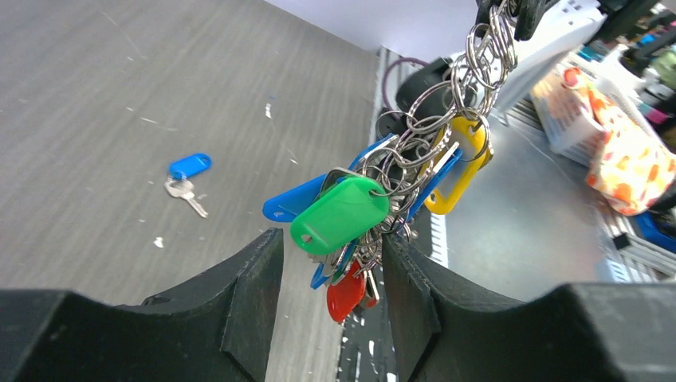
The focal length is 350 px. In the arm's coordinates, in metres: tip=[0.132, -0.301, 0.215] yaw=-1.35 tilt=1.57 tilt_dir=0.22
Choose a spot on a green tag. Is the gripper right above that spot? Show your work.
Green tag: pixel (346, 212)
Where the gripper would land: (332, 234)
Gap right in the picture ≈ -0.003 m
Gap up in the picture ≈ -0.002 m
Picture right, in the arm's axes = (cos(yaw), sin(yaw)) = (cos(-1.35), sin(-1.35)) = (0.219, -0.976)
Picture up, in the arm's axes = (-sin(yaw), cos(yaw)) = (0.976, 0.219)
Move = gap right * picture right + gap up * picture up = -0.003 * (0.219, -0.976) + (-0.002) * (0.976, 0.219) = (-0.003, 0.002) m
Target = tip + move = (0.132, -0.301) + (-0.003, 0.002) = (0.129, -0.299) m
Distance to move = sqrt((-0.003)^2 + 0.002^2) = 0.004 m
Lined up (within 0.02 m)? 0.004 < 0.02, so yes
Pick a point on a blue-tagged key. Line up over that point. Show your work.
Blue-tagged key: pixel (186, 167)
Where the gripper would land: (332, 234)
Gap right in the picture ≈ -0.097 m
Gap up in the picture ≈ 0.172 m
Picture right, in the arm's axes = (cos(yaw), sin(yaw)) = (cos(-1.35), sin(-1.35)) = (0.219, -0.976)
Picture up, in the arm's axes = (-sin(yaw), cos(yaw)) = (0.976, 0.219)
Move = gap right * picture right + gap up * picture up = -0.097 * (0.219, -0.976) + 0.172 * (0.976, 0.219) = (0.147, 0.132) m
Target = tip + move = (0.132, -0.301) + (0.147, 0.132) = (0.279, -0.169) m
Distance to move = sqrt(0.147^2 + 0.132^2) = 0.198 m
Already lined up (within 0.02 m)? 0.198 >= 0.02, so no
